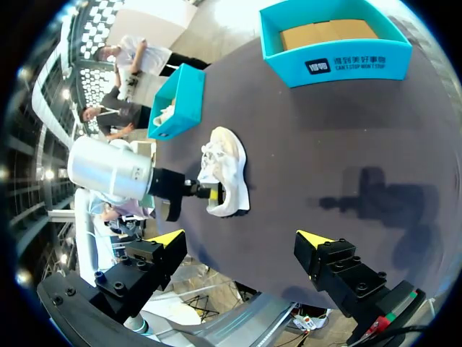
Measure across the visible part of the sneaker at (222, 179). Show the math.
Actual size ≈ 27.3 cm
Edge pixels: (218, 126), (225, 216)
Apparent size = sqrt((225 - 218)^2 + (216 - 126)^2) = 90 px
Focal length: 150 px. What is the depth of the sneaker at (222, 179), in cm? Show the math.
Depth = focal length * actual size / apparent size = 150 * 27.3 / 90 = 45.5 cm
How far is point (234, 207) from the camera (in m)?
0.418
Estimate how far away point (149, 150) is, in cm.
213.1
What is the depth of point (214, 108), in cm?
57.5
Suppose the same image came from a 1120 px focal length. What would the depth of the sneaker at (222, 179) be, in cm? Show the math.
Depth = focal length * actual size / apparent size = 1120 * 27.3 / 90 = 339.7 cm
